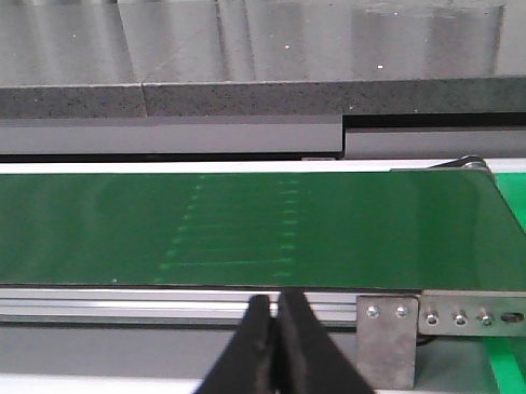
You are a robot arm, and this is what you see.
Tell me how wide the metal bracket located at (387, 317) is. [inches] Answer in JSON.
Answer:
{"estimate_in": 1.3}
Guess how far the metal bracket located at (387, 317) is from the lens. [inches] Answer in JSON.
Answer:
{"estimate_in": 11.9}
